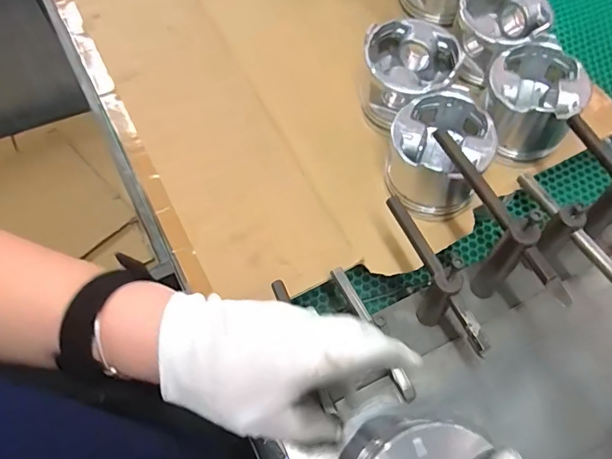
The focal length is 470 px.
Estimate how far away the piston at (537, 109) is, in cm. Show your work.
Edges: (534, 42), (534, 161)
Real size ≈ 12.8 cm
Apparent size = 161 − 42 = 119 px
Distance from the camera = focal length × real size ÷ apparent size = 470 × 12.8 ÷ 119 = 50.6 cm
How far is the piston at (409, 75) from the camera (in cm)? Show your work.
Edges: (388, 21), (387, 131)
Real size ≈ 12.2 cm
Apparent size = √((388 − 387)² + (131 − 21)²) = 110 px
Distance from the camera = focal length × real size ÷ apparent size = 470 × 12.2 ÷ 110 = 52.1 cm
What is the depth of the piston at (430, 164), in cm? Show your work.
Edges: (443, 90), (442, 219)
Real size ≈ 13.3 cm
Apparent size = √((443 − 442)² + (219 − 90)²) = 129 px
Distance from the camera = focal length × real size ÷ apparent size = 470 × 13.3 ÷ 129 = 48.5 cm
